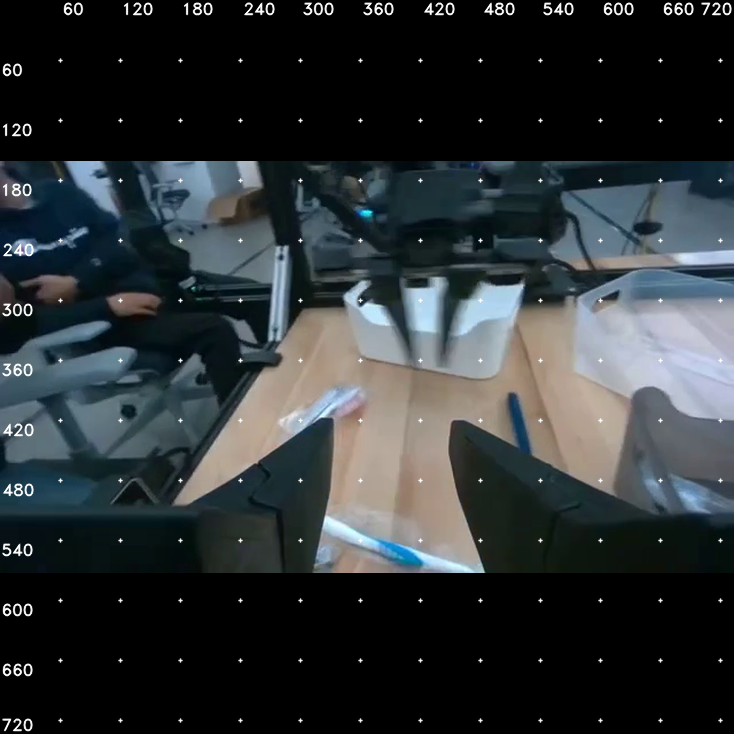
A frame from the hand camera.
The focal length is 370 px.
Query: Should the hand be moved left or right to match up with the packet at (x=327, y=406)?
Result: Left.
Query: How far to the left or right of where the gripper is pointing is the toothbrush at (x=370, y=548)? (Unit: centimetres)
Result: 0.6 cm to the left.
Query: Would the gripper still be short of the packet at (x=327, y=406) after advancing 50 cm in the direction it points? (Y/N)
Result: N.
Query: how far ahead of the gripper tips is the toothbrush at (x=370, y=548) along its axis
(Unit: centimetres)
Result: Approx. 10.8 cm.
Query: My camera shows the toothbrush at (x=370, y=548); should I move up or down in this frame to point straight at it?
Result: Down.
